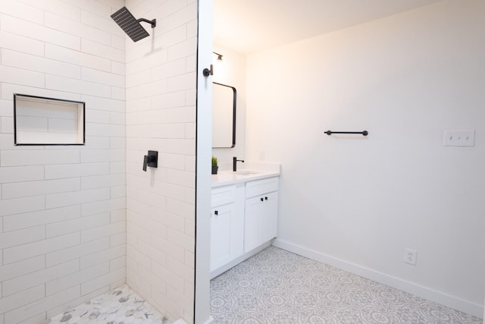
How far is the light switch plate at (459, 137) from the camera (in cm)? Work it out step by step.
Opposite edges: (443, 138), (474, 138)
True size: about 23.3 cm
Size in pixels = 474 - 443 = 31 px
Focal length: about 260 px
Distance from the camera = focal length * true size / size in pixels = 260 * 23.3 / 31 = 195.4 cm
